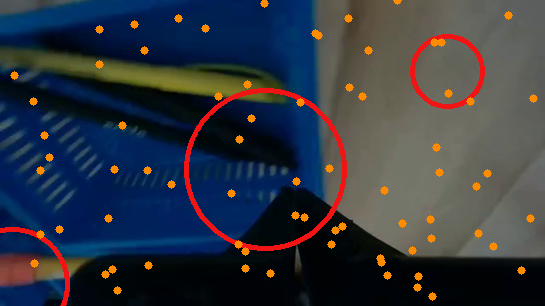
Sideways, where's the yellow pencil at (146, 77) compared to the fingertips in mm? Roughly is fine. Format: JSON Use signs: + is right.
{"right_mm": -70}

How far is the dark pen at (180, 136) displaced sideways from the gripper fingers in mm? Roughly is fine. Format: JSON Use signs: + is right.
{"right_mm": -62}

